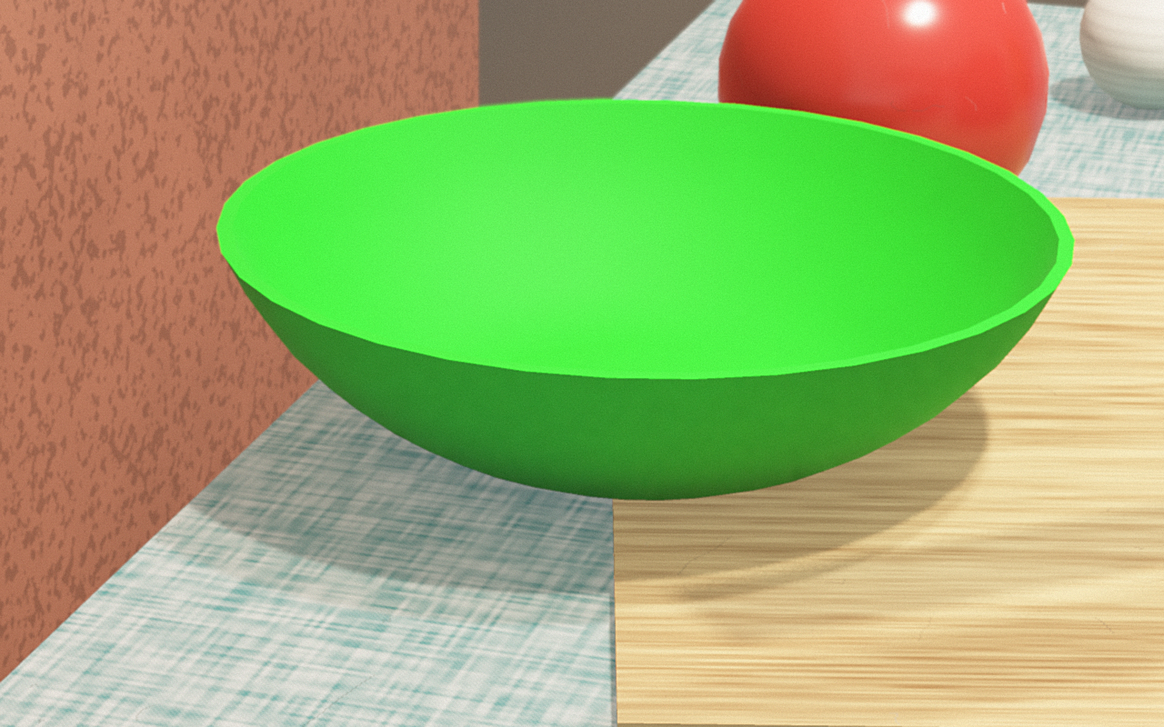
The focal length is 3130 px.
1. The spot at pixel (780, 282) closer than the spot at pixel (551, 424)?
No
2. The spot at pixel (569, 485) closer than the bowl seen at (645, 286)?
Yes
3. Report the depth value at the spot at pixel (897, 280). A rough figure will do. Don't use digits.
Sixty-six centimetres
